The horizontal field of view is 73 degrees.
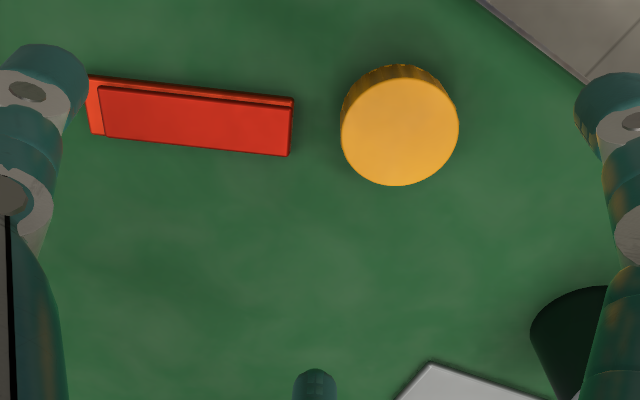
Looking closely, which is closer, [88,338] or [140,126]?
[140,126]

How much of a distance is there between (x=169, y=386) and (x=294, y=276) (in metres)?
0.152

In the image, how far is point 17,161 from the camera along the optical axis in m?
0.076

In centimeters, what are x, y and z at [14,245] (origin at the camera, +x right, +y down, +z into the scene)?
(-4.5, 0.7, 6.3)

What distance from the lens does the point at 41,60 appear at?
0.329 ft

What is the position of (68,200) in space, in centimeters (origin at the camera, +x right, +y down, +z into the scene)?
(-14.1, 0.0, 24.3)

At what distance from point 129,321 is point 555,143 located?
28.1 cm

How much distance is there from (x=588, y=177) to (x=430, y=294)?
0.110m

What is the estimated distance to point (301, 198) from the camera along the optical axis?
237 millimetres

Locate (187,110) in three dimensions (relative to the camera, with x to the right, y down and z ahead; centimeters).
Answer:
(-6.1, -4.1, 20.1)

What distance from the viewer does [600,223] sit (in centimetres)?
23.9

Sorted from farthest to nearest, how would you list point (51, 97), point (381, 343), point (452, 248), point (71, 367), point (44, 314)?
point (71, 367) → point (381, 343) → point (452, 248) → point (51, 97) → point (44, 314)

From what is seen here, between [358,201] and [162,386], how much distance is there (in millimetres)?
222

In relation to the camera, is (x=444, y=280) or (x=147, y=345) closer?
(x=444, y=280)

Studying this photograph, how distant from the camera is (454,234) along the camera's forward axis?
247mm

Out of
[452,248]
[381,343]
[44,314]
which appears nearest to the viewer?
[44,314]

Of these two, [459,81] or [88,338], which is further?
[88,338]

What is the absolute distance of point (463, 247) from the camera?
9.90 inches

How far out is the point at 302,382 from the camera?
17.2 centimetres

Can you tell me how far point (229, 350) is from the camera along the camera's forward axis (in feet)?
1.006

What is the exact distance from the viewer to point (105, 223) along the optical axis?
251 mm

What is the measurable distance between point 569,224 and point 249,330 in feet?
0.683

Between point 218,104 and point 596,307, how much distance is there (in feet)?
0.781
